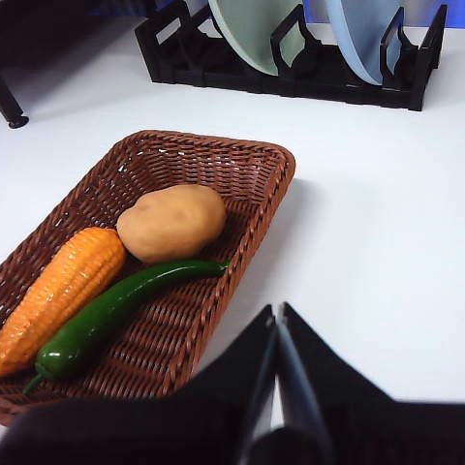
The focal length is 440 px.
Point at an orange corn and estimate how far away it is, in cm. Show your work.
Pixel: (60, 295)
Endpoints: (34, 282), (69, 317)
Size in pixels = √((69 − 34)² + (317 − 282)²) = 49 px
Real size ≈ 3.9 cm
Distance from the camera = focal length × real size / size in pixels = 440 × 3.9 / 49 = 35.0 cm
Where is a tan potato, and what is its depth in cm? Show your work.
Pixel: (170, 221)
Endpoints: (120, 238), (225, 209)
Size in pixels = √((225 − 120)² + (238 − 209)²) = 109 px
Real size ≈ 9.0 cm
Distance from the camera = focal length × real size / size in pixels = 440 × 9.0 / 109 = 36.3 cm
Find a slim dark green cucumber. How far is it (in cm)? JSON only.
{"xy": [120, 312], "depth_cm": 33.7}
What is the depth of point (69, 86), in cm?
70.7
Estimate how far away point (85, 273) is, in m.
0.347
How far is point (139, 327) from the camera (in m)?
0.353
